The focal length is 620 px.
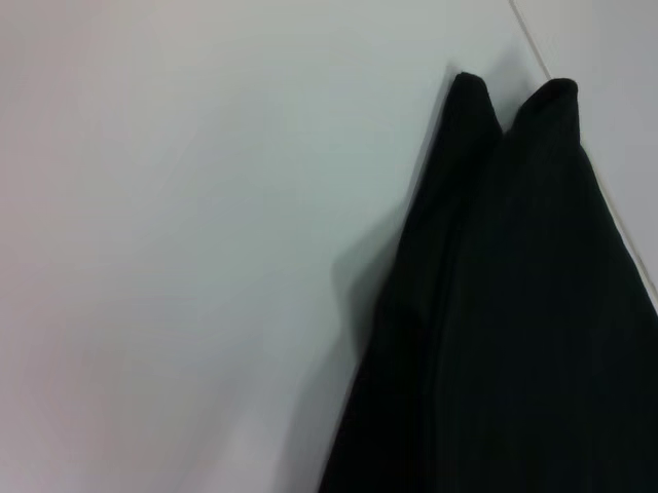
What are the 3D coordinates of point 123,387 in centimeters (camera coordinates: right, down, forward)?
(-4.5, 3.1, 14.2)

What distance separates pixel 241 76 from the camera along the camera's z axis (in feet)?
0.578

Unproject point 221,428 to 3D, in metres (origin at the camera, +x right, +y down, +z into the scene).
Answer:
(-0.026, 0.046, 0.161)

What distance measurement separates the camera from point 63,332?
133 millimetres

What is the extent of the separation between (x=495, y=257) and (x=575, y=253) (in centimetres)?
8.3

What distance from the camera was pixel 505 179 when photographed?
25.2 centimetres

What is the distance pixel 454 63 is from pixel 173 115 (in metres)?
0.149

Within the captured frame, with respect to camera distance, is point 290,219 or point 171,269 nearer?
point 171,269

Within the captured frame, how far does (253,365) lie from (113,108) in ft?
0.245

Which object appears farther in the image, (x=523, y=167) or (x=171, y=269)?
(x=523, y=167)

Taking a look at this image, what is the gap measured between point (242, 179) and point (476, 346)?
116mm

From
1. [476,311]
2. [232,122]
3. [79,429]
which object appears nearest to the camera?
[79,429]

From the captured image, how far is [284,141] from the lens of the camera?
7.34 inches

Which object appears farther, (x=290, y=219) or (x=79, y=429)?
(x=290, y=219)

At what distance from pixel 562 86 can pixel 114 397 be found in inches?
10.22

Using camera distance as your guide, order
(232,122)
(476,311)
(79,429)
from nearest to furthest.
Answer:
(79,429) < (232,122) < (476,311)

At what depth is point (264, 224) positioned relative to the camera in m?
0.178

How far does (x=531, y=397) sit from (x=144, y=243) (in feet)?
0.602

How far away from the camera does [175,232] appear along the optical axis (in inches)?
6.12

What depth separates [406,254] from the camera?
0.699 feet

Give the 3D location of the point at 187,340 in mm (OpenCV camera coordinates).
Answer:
(-33, 23, 156)

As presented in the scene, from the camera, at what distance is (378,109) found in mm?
223

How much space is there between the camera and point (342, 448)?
18.8cm
